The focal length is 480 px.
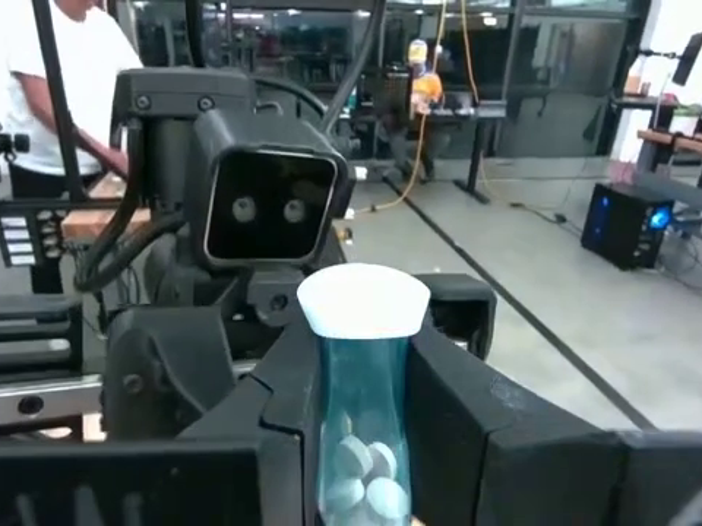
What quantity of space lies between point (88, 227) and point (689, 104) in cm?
374.3

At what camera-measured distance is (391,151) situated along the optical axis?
4.653 m

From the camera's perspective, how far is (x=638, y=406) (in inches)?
79.91

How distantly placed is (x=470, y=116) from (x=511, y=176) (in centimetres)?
103.8

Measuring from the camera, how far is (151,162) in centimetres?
20.2

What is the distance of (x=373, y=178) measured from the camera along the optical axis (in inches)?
187.24

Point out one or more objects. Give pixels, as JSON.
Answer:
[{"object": "clear blue bottle", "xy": [361, 417]}]

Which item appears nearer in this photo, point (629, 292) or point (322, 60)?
point (629, 292)

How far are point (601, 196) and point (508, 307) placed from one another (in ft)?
4.048

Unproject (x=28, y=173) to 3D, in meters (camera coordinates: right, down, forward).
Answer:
(-1.049, -0.293, 1.483)

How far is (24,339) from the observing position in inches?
4.81

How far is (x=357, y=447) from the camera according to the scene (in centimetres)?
9.1

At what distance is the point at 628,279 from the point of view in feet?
10.213

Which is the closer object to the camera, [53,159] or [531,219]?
[53,159]

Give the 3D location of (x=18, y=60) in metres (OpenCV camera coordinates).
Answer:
(-1.028, -0.626, 1.401)

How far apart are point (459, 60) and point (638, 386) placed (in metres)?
3.351

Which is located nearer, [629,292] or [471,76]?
[629,292]

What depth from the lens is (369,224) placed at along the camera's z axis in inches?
150.49
